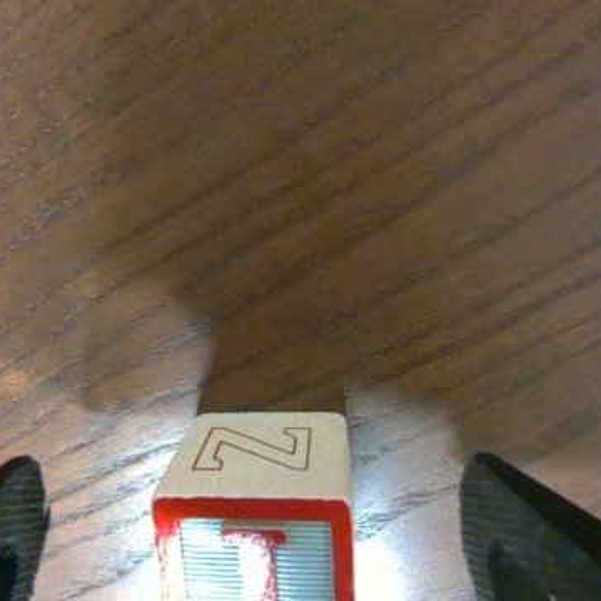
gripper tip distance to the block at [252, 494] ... 18mm
